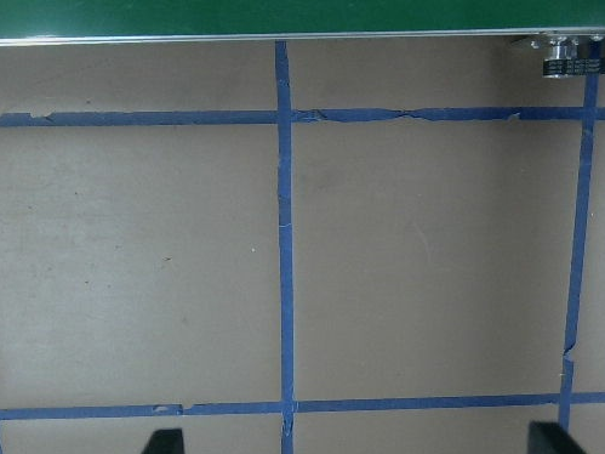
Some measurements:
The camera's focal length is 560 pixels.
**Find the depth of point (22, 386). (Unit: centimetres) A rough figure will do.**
47

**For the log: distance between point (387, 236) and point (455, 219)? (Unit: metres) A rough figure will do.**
0.06

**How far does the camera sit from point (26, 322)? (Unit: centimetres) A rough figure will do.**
46

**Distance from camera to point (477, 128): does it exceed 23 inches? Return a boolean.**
False

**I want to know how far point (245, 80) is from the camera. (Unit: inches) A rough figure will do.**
17

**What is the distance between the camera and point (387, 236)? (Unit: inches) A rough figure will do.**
18

